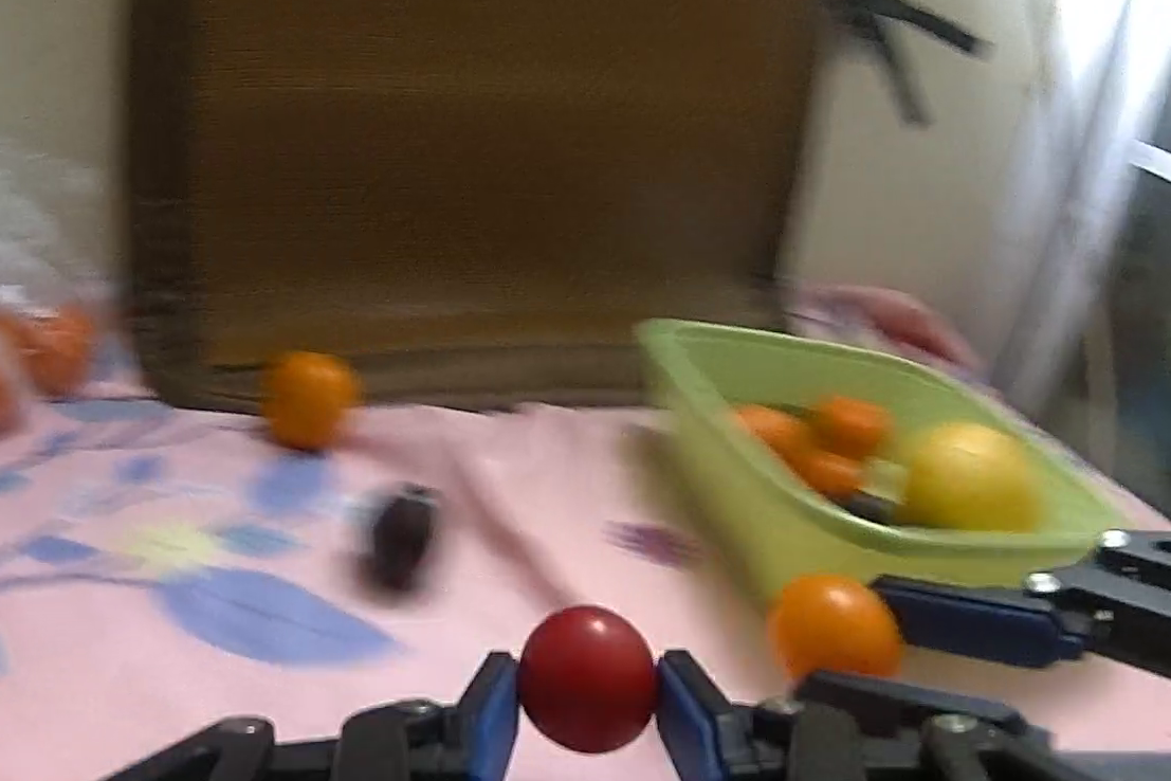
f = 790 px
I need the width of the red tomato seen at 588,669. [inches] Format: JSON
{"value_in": 1.0}
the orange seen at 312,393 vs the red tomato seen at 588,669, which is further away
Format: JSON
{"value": "orange"}
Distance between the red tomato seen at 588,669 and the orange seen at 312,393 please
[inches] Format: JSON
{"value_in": 7.1}
